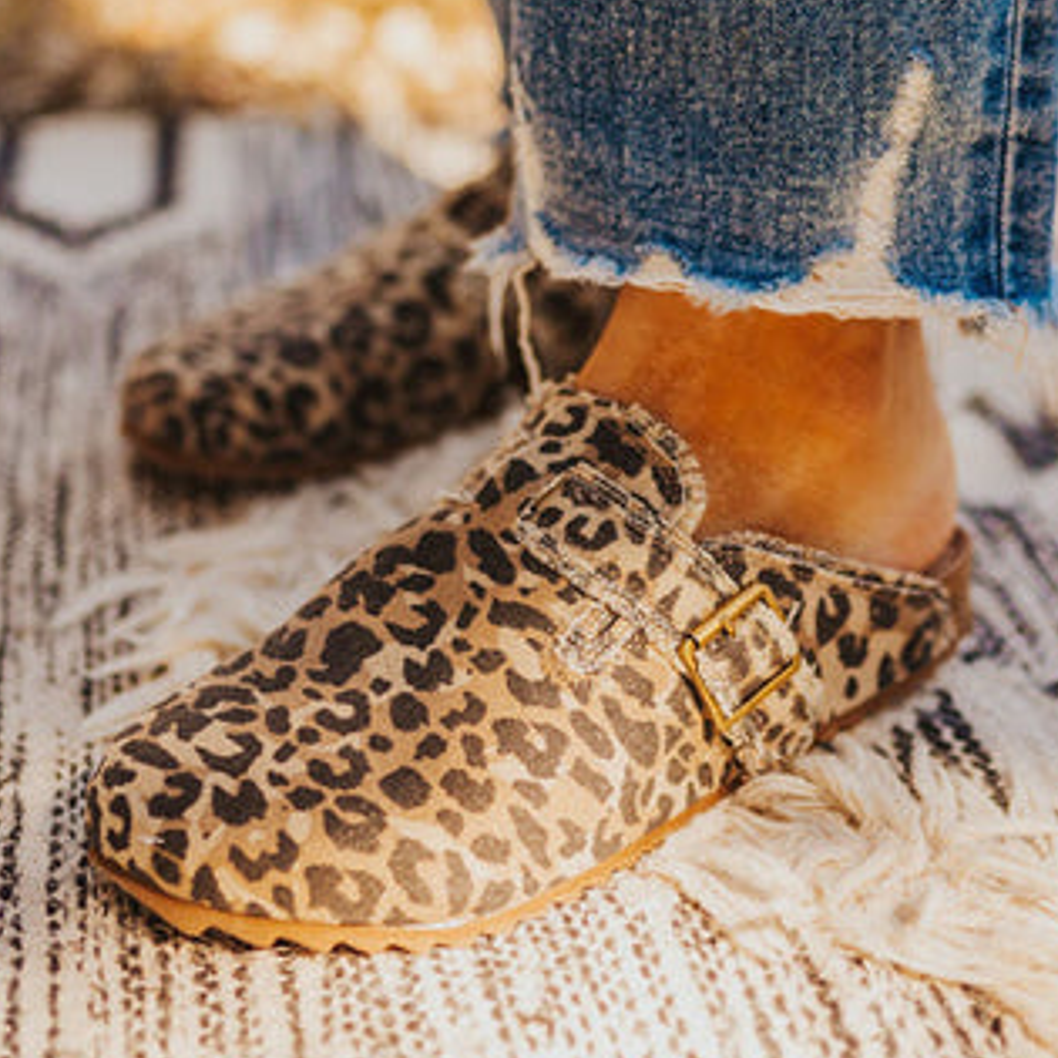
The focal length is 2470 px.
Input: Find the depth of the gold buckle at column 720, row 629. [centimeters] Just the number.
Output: 64.2
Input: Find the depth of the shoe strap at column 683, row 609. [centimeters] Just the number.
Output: 64.2
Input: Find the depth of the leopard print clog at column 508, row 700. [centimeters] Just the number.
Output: 62.6
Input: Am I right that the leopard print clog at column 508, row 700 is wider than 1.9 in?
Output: Yep
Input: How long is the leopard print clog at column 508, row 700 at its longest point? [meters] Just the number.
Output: 0.237
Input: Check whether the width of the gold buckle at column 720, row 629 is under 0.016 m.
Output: Nope
